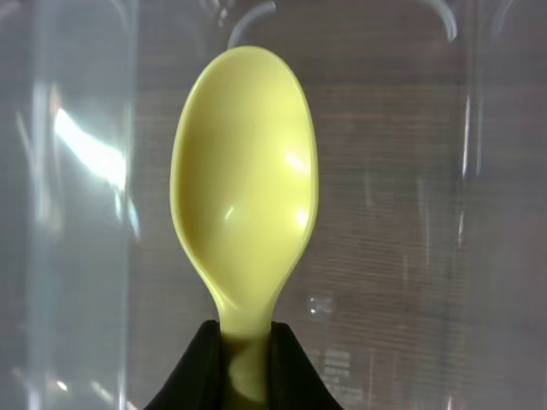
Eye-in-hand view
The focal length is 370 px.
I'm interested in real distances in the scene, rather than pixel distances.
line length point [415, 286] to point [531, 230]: 5 cm
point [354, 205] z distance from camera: 17 cm
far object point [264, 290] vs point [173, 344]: Point [173, 344]
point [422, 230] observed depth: 16 cm
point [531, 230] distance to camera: 16 cm
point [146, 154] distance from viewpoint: 19 cm
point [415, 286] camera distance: 17 cm
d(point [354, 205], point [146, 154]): 11 cm
